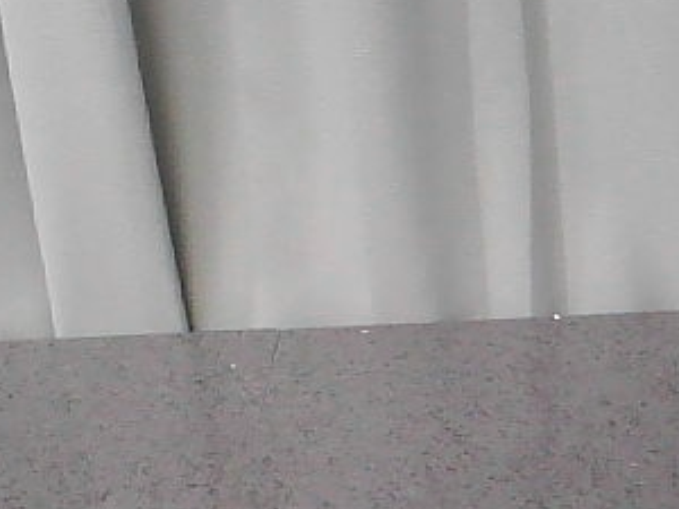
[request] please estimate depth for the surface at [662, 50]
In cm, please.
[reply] about 68.8cm
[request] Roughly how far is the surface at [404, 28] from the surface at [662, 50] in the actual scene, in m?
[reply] about 0.155m
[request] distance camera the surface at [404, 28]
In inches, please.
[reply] about 27.2in
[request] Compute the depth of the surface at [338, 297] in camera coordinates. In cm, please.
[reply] about 76.7cm
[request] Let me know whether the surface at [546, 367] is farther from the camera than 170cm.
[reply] no
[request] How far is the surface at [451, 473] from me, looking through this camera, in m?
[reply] about 0.597m
